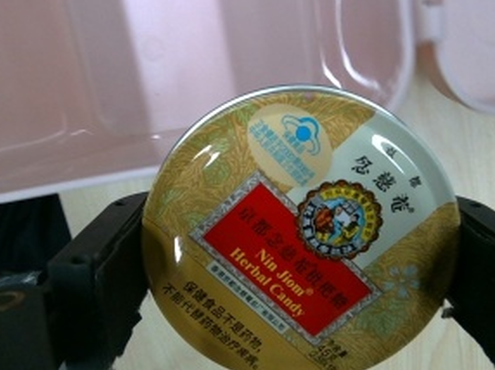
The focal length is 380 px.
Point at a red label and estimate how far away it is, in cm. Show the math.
Pixel: (310, 284)
Opposite edges: (231, 209), (340, 315)
Apparent span = √((340 − 231)² + (315 − 209)²) = 152 px
True span ≈ 3.1 cm
Depth = focal length × true span ÷ apparent span = 380 × 3.1 ÷ 152 = 7.8 cm
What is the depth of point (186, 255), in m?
0.07
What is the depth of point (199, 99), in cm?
23.5
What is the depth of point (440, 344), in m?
0.28
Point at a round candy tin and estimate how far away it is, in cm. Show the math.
Pixel: (302, 213)
Opposite edges: (144, 234), (457, 234)
Apparent span = 457 − 144 = 313 px
True span ≈ 6.2 cm
Depth = focal length × true span ÷ apparent span = 380 × 6.2 ÷ 313 = 7.5 cm
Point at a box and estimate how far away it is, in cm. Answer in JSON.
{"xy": [57, 76], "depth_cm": 23.0}
